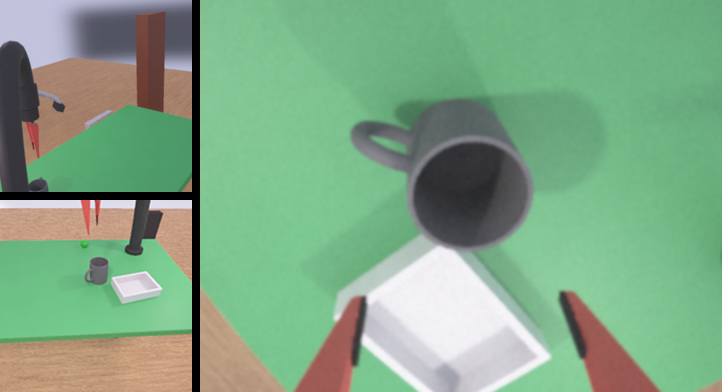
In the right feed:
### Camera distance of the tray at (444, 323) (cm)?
Close to 40 centimetres.

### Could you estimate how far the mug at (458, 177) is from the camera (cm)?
Looks like 34 centimetres.

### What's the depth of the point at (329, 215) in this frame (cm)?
Close to 35 centimetres.

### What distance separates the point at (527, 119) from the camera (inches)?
Maybe 13 inches.

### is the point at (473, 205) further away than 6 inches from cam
yes

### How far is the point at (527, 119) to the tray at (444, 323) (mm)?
approx 174 millimetres

